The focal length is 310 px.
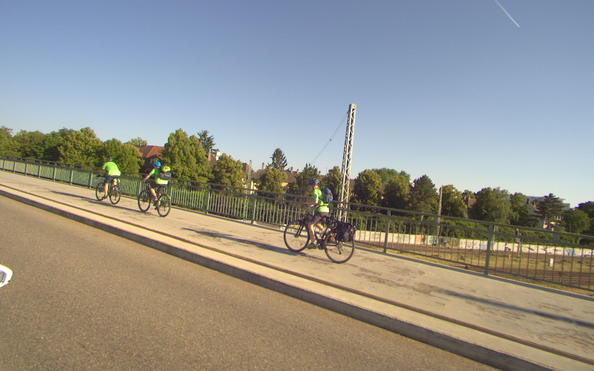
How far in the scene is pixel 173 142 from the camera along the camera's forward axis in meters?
69.9

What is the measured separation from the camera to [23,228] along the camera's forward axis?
653cm

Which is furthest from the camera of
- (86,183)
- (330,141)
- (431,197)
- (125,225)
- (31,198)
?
(431,197)

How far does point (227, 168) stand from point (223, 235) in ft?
240

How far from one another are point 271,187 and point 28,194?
220 ft

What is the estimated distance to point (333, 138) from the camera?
2347cm

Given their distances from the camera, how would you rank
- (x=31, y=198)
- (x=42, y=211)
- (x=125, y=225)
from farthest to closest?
(x=31, y=198), (x=42, y=211), (x=125, y=225)

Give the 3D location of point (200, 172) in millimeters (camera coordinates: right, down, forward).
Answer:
(-22959, -4789, 71425)

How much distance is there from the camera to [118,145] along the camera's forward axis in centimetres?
5955

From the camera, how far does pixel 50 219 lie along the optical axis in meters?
7.88

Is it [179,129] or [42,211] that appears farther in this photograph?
[179,129]

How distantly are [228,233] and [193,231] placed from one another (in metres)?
0.91

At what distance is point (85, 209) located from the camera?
30.7ft

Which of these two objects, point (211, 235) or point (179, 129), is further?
point (179, 129)

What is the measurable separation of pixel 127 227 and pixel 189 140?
6886cm

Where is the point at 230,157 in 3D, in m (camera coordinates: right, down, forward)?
(-17.04, -8.76, 76.98)

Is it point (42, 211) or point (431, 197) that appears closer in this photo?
point (42, 211)

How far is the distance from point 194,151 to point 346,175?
57923 mm

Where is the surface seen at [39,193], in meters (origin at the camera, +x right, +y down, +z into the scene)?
(-10.24, -0.03, 12.05)

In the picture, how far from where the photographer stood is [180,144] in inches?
2755

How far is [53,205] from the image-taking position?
946 cm

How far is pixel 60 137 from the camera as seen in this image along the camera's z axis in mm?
75092

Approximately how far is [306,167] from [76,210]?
60250mm
